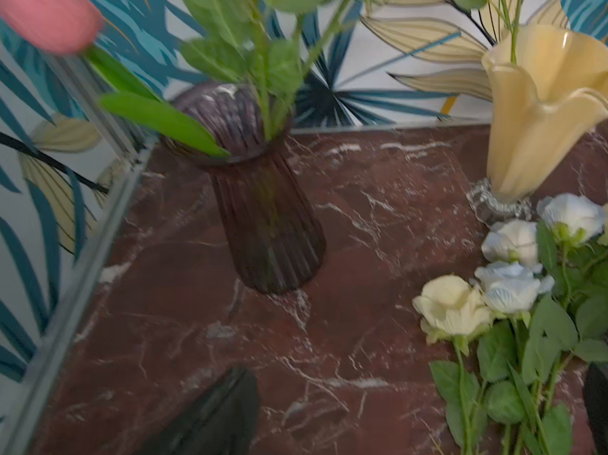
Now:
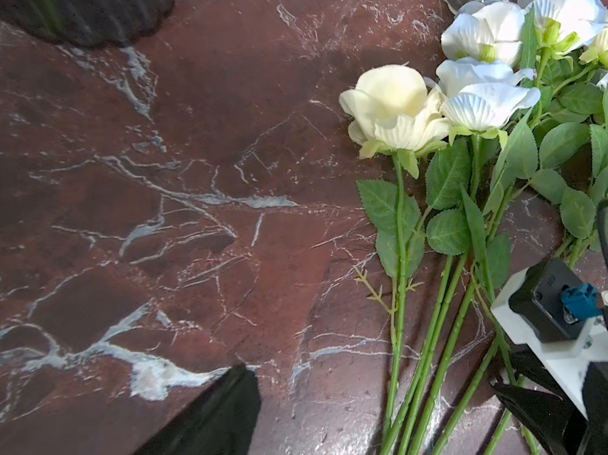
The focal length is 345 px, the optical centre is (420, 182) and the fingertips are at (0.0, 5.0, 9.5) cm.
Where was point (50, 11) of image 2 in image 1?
[268, 277]
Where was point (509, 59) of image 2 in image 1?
[532, 256]
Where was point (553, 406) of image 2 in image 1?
out of view
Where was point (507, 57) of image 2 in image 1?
[529, 255]
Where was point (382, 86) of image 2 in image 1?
[438, 291]
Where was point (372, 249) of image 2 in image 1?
[443, 420]
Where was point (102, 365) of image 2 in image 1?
out of view
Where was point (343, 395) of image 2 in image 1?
out of view
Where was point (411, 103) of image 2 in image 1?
[459, 299]
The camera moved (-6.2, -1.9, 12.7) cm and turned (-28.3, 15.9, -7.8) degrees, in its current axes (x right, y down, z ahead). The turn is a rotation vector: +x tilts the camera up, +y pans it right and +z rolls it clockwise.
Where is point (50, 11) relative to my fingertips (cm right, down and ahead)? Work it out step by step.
Match in image 1: (268, 277)
Lens distortion: small
Without the rotation = (268, 277) rotated by (28.3, -15.9, 7.8) degrees = (130, 70)
Shift in x = 130 - 50 = 80 px
Pixels from centre = 130 - 420 = -290 px
Depth = (focal length * move right - pixels from centre * move ahead) / shift = (345 * (-6.2) - (-290) * 12.7) / 80 = (-2139 - (-3683)) / 80 = 1544 / 80 = 19.3 cm
Right of the camera ~ -20.8 cm
Down from the camera ~ -8.9 cm
From the fingertips = (right, down, depth) - fingertips = (-20.8, -8.9, 19.3) - (0.0, 5.0, 9.5) = (-20.8, -13.9, 9.8) cm
Would closing now pinch that exact spot? no
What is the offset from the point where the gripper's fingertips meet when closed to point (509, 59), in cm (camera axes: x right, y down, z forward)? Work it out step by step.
Match in image 1: (532, 256)
Lens distortion: small
Without the rotation = (532, 256) rotated by (28.3, -15.9, 7.8) degrees = (433, 90)
Shift in x = 433 - 509 = -76 px
Pixels from centre = 433 - 420 = 13 px
Depth = (focal length * move right - pixels from centre * move ahead) / shift = (345 * (-6.2) - 13 * 12.7) / (-76) = (-2139 - 165.1) / (-76) = -2304.1 / (-76) = 30.3 cm
Right of the camera ~ 7.8 cm
Down from the camera ~ -10.1 cm
From the fingertips = (right, down, depth) - fingertips = (7.8, -10.1, 30.3) - (0.0, 5.0, 9.5) = (7.8, -15.1, 20.8) cm
Would closing now pinch that exact spot? no
